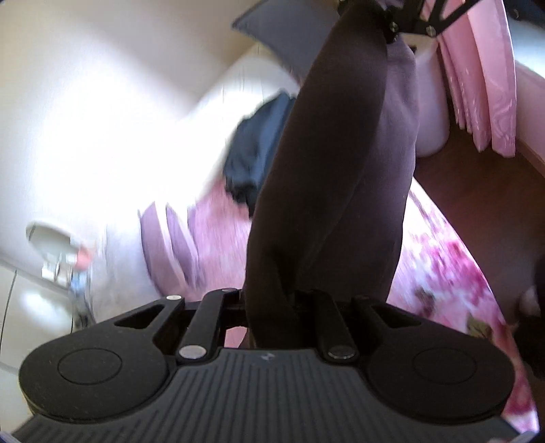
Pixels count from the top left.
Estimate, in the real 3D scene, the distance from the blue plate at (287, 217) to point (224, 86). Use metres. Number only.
Not in this picture
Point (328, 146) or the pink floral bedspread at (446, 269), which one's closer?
point (328, 146)
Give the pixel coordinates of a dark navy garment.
(255, 150)
